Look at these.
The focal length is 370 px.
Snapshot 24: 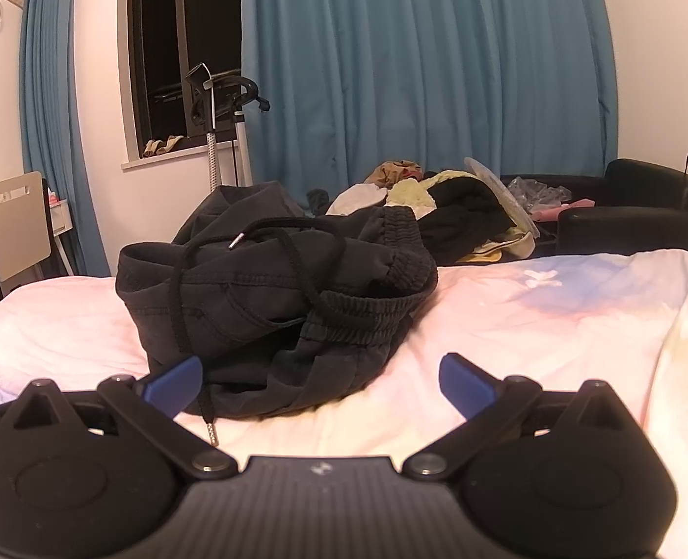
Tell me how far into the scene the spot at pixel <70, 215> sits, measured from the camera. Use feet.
4.9 ft

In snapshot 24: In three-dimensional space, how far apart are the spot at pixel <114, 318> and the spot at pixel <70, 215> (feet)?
5.0 ft

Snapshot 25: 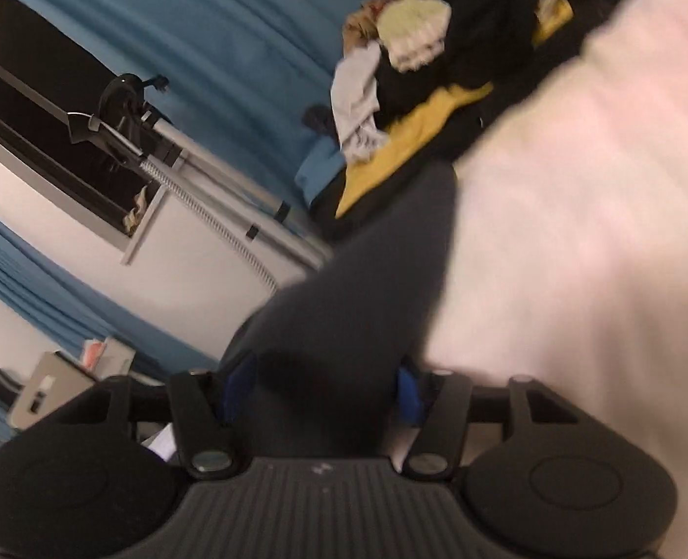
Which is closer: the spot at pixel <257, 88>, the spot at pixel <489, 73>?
the spot at pixel <489, 73>

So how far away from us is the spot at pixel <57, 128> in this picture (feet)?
3.6 ft

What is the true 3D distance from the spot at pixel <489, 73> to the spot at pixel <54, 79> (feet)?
5.1 ft

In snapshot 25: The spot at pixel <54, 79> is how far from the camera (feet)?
3.1 ft

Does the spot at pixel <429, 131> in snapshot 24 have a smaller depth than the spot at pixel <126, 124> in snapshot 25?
no

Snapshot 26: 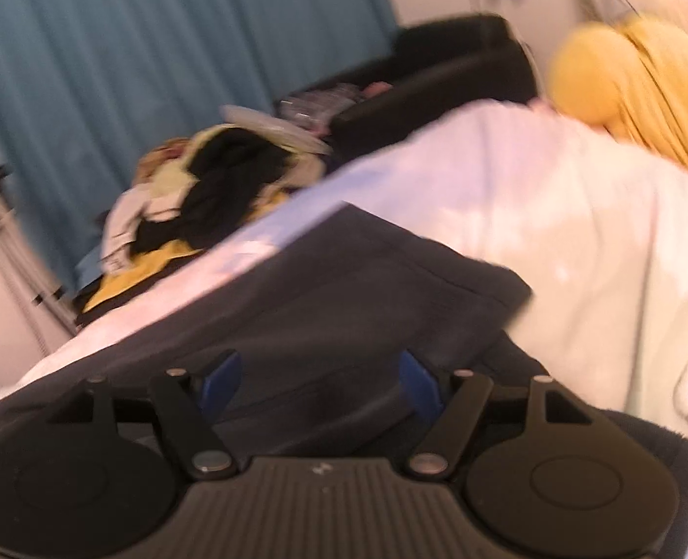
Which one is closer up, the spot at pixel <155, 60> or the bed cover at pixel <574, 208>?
the bed cover at pixel <574, 208>

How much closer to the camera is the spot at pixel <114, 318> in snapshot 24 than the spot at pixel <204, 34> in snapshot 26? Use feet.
2.0 ft

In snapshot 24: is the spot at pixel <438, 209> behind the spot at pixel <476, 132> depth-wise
no

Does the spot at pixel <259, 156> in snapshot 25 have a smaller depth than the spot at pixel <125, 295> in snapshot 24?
no

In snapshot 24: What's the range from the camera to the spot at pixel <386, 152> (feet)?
4.8 ft

